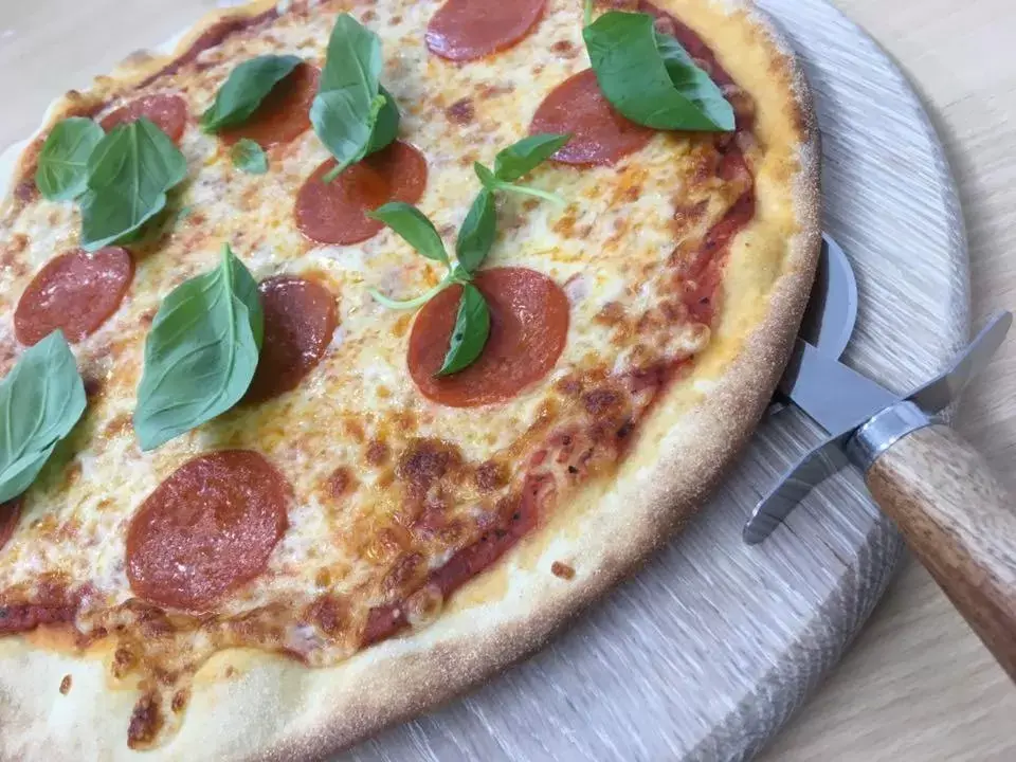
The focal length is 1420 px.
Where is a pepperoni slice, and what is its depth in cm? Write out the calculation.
Pixel: (207, 530)
Edges: (135, 594), (273, 467)
Apparent span = √((273 − 135)² + (594 − 467)²) = 188 px
Real span ≈ 5.0 cm
Depth = focal length × real span / apparent span = 1420 × 5.0 / 188 = 37.8 cm
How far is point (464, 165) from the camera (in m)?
0.433
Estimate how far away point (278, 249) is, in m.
0.436
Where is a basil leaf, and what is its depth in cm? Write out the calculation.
Pixel: (200, 352)
Edges: (151, 448), (242, 264)
Apparent span = √((242 − 151)² + (448 − 264)²) = 205 px
Real span ≈ 5.6 cm
Depth = focal length × real span / apparent span = 1420 × 5.6 / 205 = 38.8 cm
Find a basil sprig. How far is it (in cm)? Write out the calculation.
Pixel: (468, 245)
Edges: (436, 374), (523, 139)
Apparent span = √((523 − 436)² + (374 − 139)²) = 251 px
Real span ≈ 6.9 cm
Depth = focal length × real span / apparent span = 1420 × 6.9 / 251 = 39.0 cm
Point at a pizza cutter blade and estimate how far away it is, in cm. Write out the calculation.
Pixel: (828, 309)
Edges: (783, 409), (842, 250)
Apparent span = √((842 − 783)² + (409 − 250)²) = 170 px
Real span ≈ 4.5 cm
Depth = focal length × real span / apparent span = 1420 × 4.5 / 170 = 37.6 cm
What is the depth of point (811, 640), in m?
0.337
